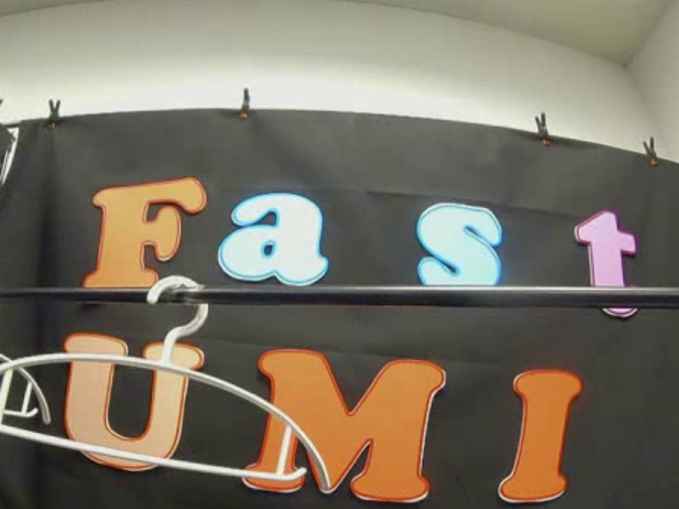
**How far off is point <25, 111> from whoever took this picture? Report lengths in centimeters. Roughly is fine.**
121cm

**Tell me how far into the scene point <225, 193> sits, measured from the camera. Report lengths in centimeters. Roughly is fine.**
105cm

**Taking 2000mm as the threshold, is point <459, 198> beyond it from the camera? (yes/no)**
no

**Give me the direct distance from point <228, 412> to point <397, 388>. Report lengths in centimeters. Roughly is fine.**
32cm

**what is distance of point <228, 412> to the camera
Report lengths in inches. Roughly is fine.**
33in

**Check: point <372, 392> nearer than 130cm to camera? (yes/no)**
yes

